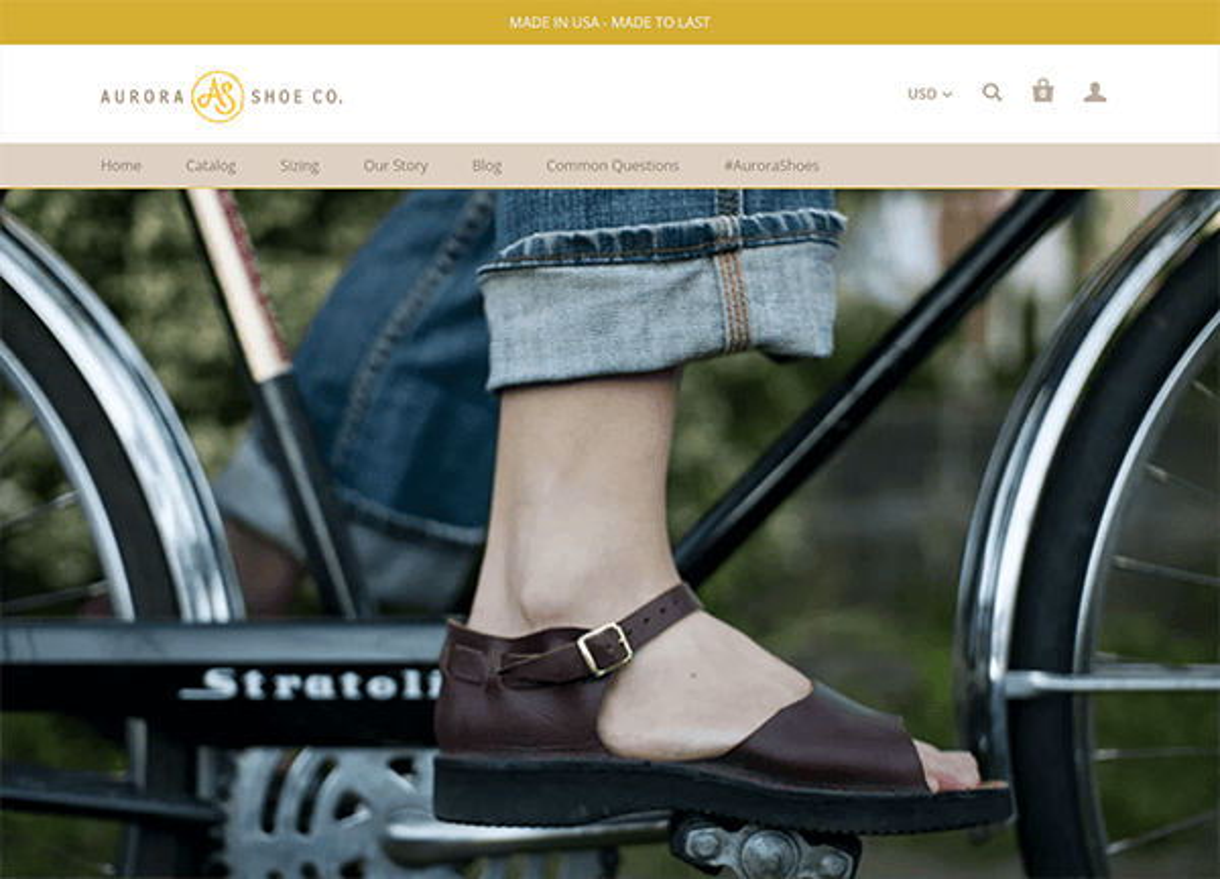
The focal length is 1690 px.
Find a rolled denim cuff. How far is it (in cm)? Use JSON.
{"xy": [659, 296], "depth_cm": 76.1}
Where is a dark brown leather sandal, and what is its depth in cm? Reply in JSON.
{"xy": [582, 780], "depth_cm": 77.4}
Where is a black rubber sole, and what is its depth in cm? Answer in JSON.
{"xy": [690, 794], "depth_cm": 77.1}
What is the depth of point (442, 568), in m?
0.978
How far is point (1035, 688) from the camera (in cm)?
83.0
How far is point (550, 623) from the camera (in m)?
0.780
